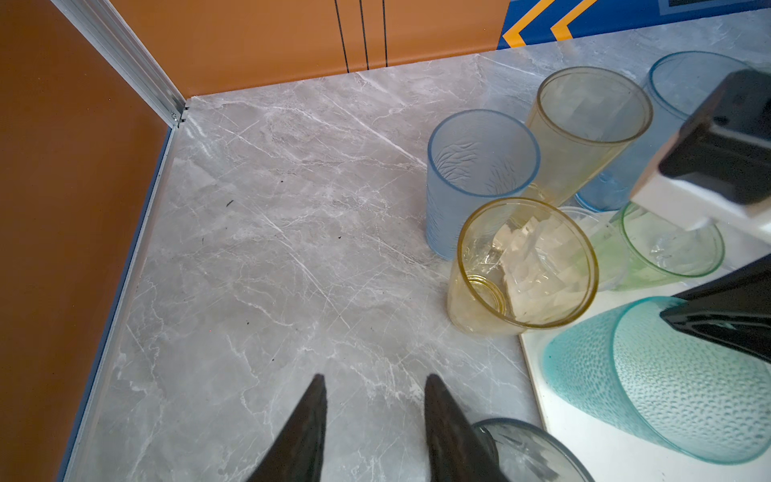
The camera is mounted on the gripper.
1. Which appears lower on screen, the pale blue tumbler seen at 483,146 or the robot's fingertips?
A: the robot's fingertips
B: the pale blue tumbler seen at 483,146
A
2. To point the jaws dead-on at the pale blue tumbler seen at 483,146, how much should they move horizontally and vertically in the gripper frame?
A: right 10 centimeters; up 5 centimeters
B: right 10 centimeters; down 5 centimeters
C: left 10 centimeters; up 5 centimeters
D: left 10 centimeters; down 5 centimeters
A
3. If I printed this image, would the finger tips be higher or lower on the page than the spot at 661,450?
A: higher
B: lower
A
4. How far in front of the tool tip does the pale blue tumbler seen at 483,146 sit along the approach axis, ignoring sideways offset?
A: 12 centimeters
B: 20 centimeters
B
